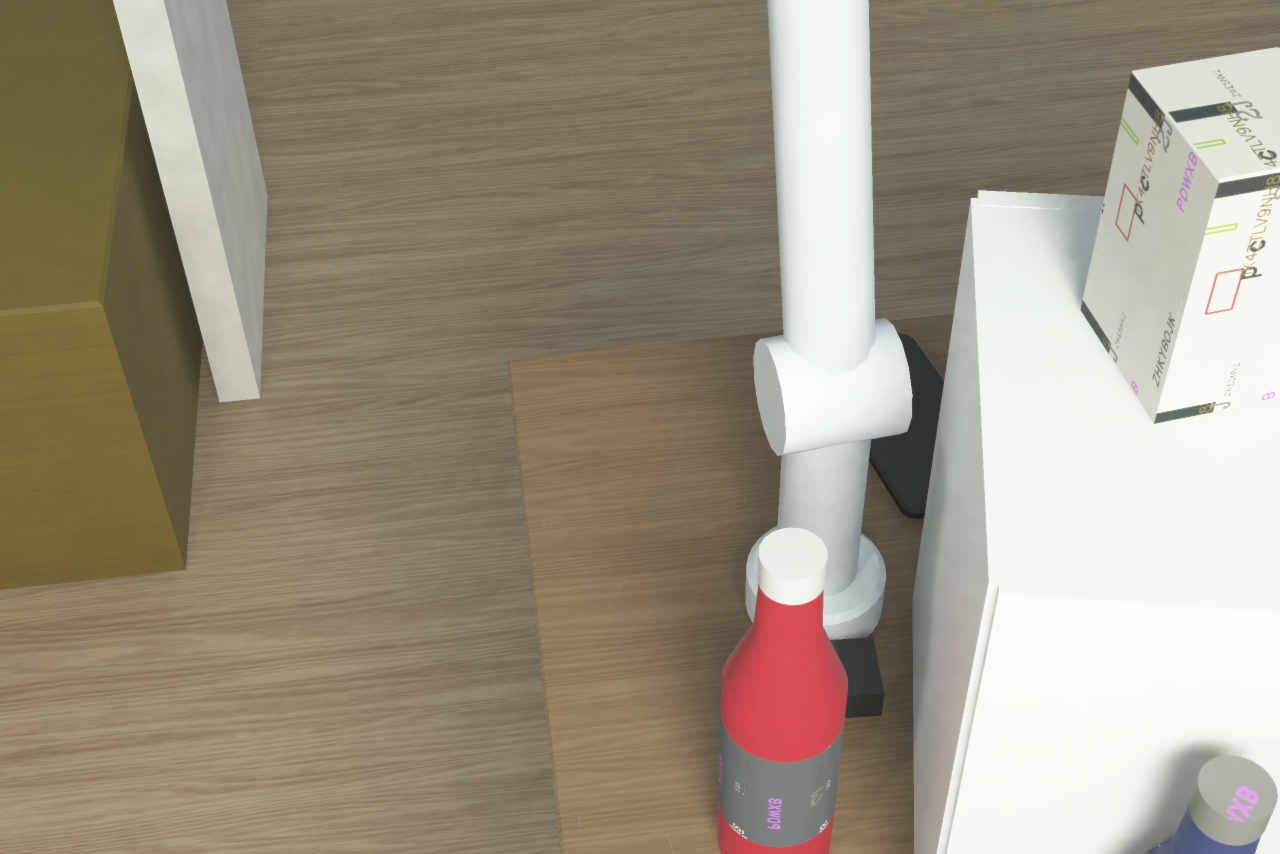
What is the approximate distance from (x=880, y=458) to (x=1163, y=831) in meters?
0.391

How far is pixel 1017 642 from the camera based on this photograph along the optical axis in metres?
0.675

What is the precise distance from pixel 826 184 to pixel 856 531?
224 millimetres

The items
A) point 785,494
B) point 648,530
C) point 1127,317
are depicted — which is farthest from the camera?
point 648,530

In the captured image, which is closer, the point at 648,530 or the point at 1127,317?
the point at 1127,317

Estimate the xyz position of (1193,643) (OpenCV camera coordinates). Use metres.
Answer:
(0.211, 0.082, 0.664)

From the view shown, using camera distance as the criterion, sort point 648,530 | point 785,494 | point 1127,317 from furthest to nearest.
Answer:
point 648,530 > point 785,494 > point 1127,317

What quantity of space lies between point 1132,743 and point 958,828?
96 millimetres

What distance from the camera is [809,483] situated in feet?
3.052

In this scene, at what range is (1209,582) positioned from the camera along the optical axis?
2.157ft

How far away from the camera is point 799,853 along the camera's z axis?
0.883 m

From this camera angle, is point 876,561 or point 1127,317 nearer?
point 1127,317

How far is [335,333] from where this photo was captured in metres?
2.207

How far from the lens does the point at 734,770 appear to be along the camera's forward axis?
0.847 metres

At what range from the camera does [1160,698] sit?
690 millimetres

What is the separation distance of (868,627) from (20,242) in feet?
3.514

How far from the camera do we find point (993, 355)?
0.748 metres

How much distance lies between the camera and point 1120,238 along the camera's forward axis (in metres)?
0.714

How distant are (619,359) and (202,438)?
102.8 centimetres

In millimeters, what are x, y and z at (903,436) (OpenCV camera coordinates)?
(169, 6, 1120)

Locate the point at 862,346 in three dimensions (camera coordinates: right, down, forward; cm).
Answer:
(11.2, -4.0, 87.7)

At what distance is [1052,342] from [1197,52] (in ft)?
6.700
